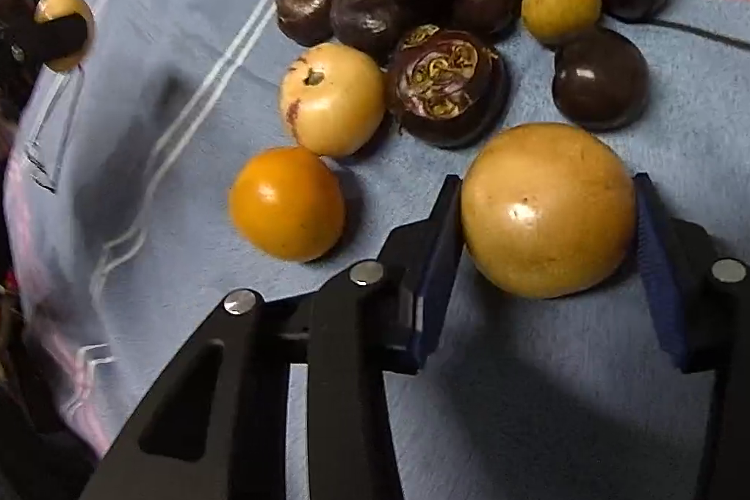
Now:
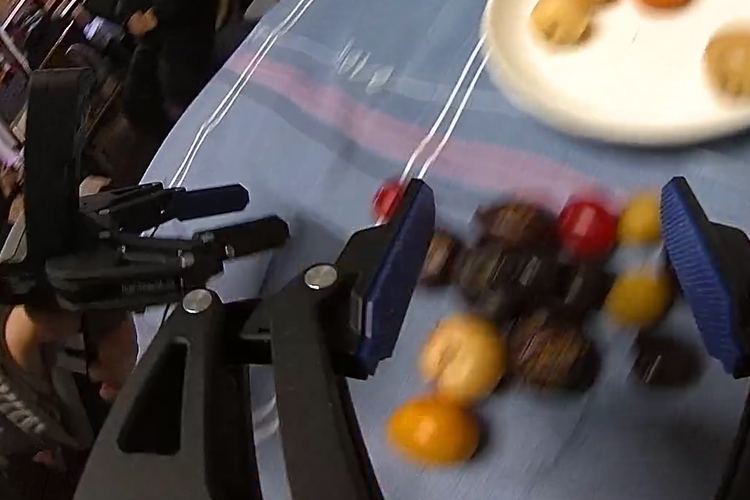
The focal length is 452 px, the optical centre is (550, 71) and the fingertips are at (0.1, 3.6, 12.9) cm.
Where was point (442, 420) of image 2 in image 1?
[285, 174]
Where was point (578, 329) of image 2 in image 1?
[480, 41]
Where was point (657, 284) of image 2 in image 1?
out of view
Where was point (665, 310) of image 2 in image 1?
[598, 16]
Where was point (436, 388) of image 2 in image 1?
[291, 136]
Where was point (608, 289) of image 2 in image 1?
out of view
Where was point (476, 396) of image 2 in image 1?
[339, 142]
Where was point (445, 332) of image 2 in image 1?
[309, 60]
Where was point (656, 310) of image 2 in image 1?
[584, 9]
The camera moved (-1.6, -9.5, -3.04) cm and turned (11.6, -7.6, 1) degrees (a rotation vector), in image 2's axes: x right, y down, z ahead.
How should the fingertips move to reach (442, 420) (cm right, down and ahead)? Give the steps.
Same point in image 1: (285, 174)
Lens distortion: too large to triangulate
Depth ≈ 14.8 cm
Right of the camera ≈ -4.7 cm
Down from the camera ≈ 15.1 cm
Offset = (right, down, depth) − fingertips = (-4.7, 15.1, 14.8) − (0.1, 3.6, 12.9) = (-4.8, 11.5, 1.9) cm
Between the fingers? no
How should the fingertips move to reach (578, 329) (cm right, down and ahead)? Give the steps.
Same point in image 1: (480, 41)
Lens distortion: too large to triangulate
Depth ≈ 18.1 cm
Right of the camera ≈ 1.3 cm
Down from the camera ≈ 11.7 cm
Offset = (right, down, depth) − fingertips = (1.3, 11.7, 18.1) − (0.1, 3.6, 12.9) = (1.2, 8.1, 5.2) cm
Between the fingers? no
